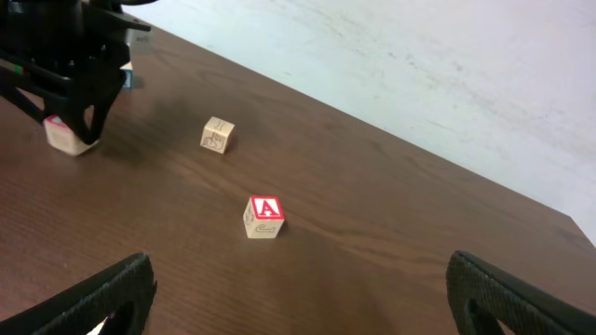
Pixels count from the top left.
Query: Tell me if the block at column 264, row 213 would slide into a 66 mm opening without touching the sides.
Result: yes
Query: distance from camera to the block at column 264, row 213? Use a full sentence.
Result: From where the picture was taken, the block at column 264, row 213 is about 288 mm away.
